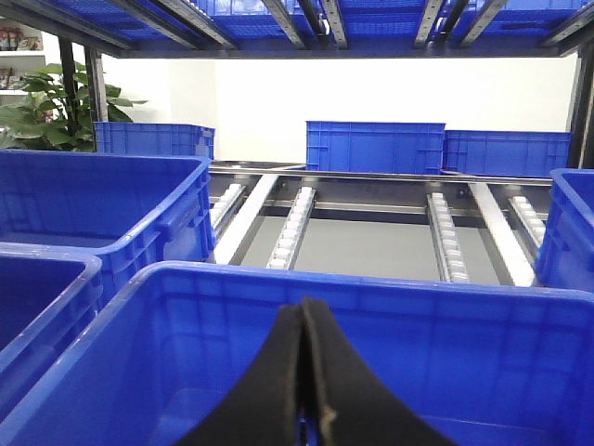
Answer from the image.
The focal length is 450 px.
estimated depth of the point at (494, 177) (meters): 1.01
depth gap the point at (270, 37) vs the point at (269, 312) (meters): 1.31
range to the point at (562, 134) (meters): 1.46
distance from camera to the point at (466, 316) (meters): 0.40
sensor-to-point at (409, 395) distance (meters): 0.45
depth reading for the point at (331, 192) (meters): 1.04
